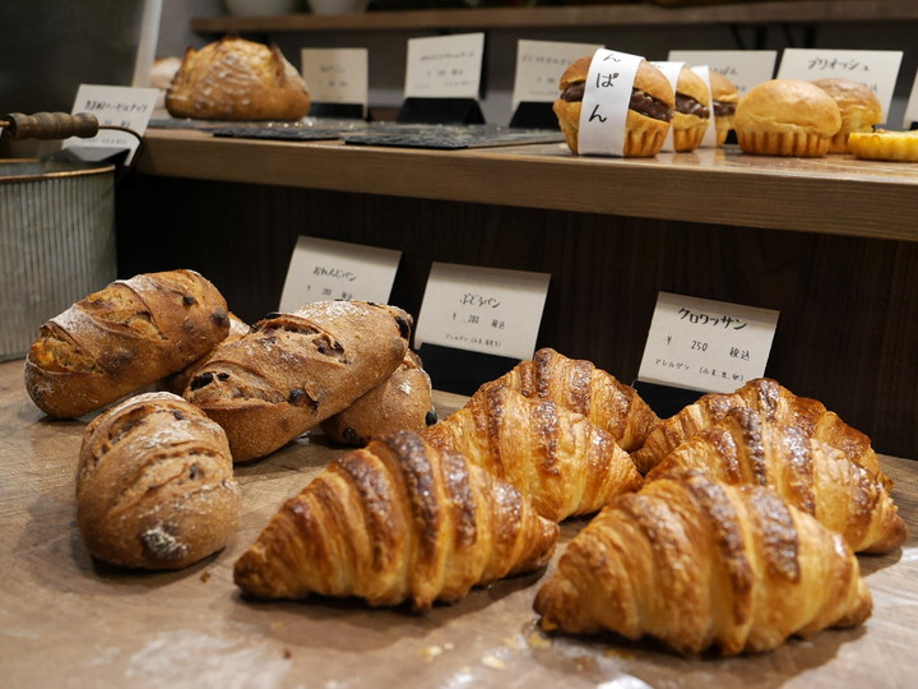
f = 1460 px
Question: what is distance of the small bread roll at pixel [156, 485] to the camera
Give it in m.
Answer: about 0.761 metres

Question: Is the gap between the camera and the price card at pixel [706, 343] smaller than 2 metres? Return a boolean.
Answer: true

